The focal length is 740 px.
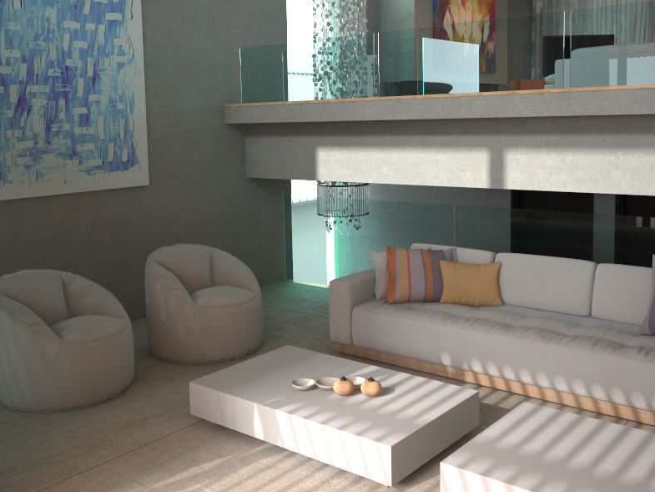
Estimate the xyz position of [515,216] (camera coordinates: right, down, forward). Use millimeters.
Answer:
(1628, -258, 6489)

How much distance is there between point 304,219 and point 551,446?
476 centimetres

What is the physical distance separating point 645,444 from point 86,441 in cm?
294

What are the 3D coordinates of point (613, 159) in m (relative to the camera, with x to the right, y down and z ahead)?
(2.07, -0.63, 5.41)

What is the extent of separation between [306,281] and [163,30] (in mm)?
3056

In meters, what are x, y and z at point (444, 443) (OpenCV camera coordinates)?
(0.61, 1.04, 4.00)

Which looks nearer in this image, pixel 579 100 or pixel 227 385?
pixel 227 385

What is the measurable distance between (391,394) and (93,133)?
3541mm

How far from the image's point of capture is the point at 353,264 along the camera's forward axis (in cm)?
766

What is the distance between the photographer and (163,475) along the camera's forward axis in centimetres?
384

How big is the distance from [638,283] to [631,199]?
237 centimetres

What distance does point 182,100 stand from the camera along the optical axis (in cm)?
694

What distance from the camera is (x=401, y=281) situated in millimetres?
5587

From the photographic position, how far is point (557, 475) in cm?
330

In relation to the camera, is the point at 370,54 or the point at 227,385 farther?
the point at 370,54

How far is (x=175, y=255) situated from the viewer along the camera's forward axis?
5925mm

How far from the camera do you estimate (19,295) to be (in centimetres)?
487

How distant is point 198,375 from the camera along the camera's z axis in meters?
5.31

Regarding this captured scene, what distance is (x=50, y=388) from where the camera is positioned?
4607 millimetres

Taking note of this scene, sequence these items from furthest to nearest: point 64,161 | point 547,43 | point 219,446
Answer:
point 64,161 → point 547,43 → point 219,446

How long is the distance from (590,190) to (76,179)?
410 centimetres

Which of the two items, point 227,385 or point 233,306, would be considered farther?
point 233,306

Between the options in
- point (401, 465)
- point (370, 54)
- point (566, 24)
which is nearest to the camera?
point (401, 465)
